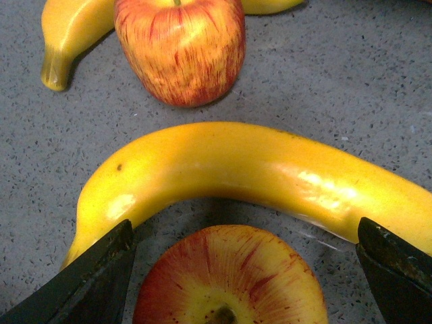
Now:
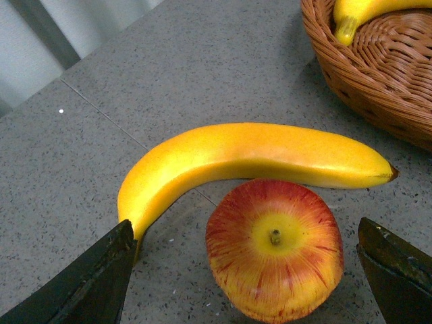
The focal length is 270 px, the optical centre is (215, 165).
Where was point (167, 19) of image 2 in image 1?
out of view
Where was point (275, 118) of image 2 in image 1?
out of view
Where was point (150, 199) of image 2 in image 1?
[73, 17]
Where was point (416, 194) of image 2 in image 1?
[336, 16]
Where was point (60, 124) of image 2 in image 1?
out of view
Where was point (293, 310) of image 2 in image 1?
[183, 50]
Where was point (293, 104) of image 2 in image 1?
out of view
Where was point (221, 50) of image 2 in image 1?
out of view
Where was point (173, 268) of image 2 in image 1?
[103, 89]
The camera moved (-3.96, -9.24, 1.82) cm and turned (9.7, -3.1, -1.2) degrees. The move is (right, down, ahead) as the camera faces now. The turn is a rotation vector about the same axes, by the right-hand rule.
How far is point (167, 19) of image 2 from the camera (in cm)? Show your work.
Match in image 1: out of view, so can't triangulate
Depth by eye ≈ 33.1 cm
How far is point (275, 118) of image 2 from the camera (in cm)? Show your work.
Match in image 1: out of view, so can't triangulate
Depth by eye ≈ 23.3 cm
